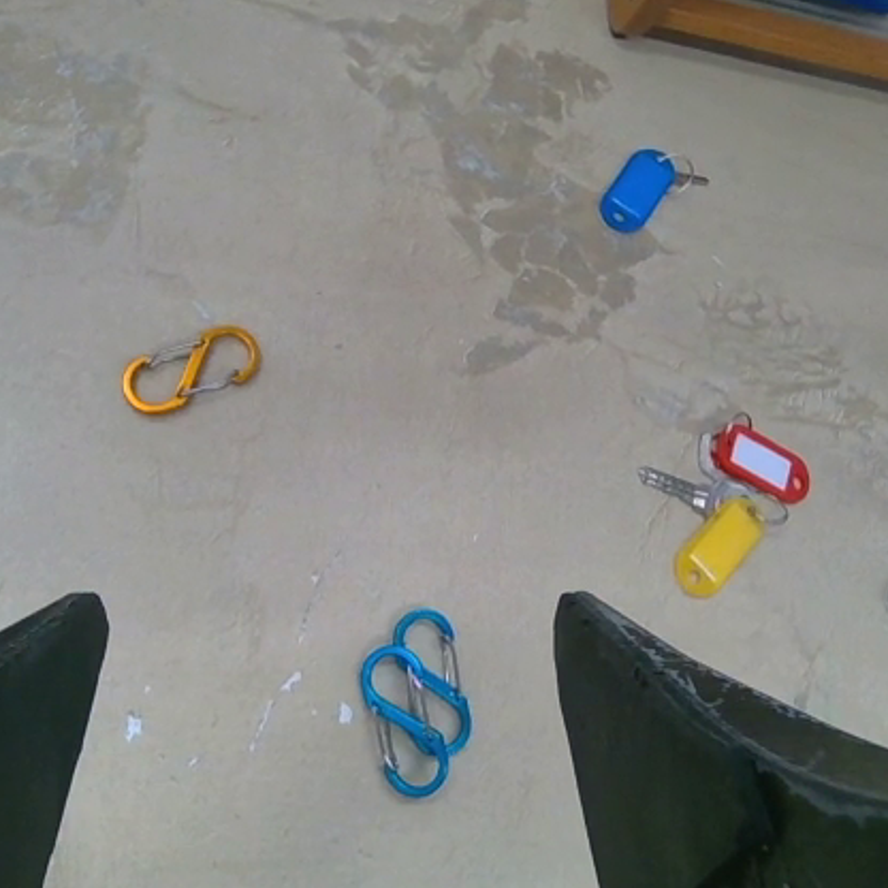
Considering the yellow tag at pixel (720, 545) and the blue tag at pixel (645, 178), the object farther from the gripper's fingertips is the blue tag.
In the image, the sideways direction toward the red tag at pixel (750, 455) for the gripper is right.
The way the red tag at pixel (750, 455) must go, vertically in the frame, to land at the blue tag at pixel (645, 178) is up.
